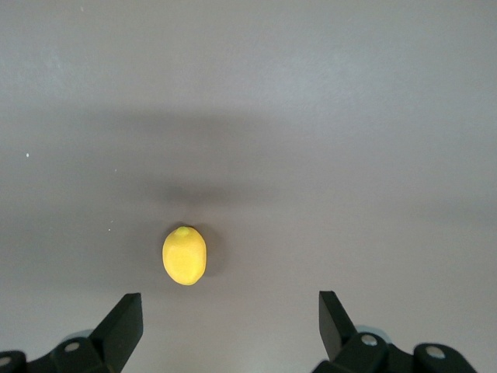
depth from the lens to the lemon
42.5 centimeters.
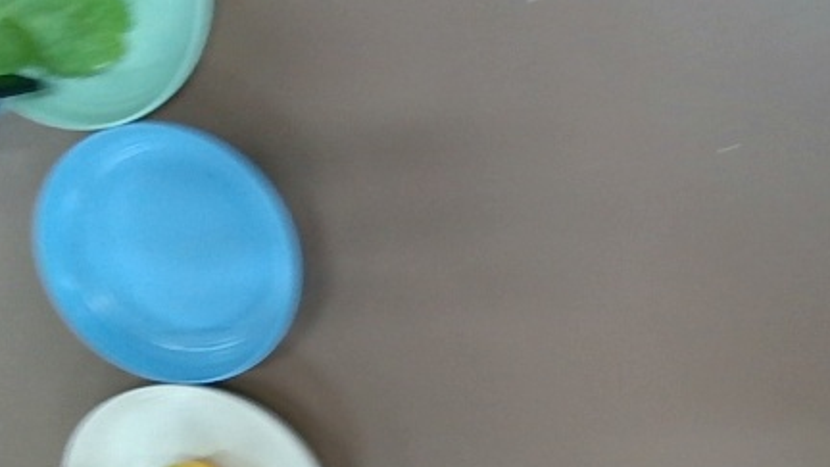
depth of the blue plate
55.6 centimeters.
